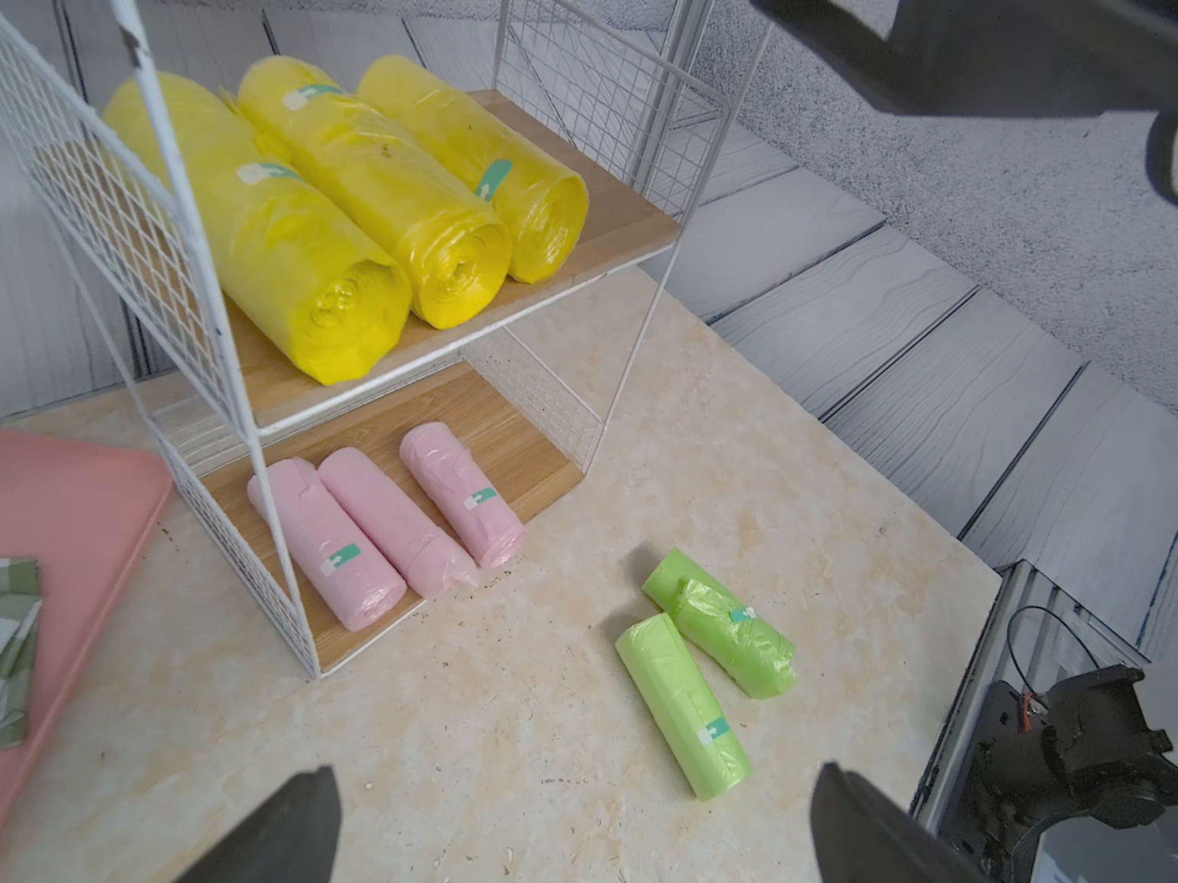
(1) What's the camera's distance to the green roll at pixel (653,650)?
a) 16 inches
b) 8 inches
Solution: a
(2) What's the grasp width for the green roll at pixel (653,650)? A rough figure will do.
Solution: 2 inches
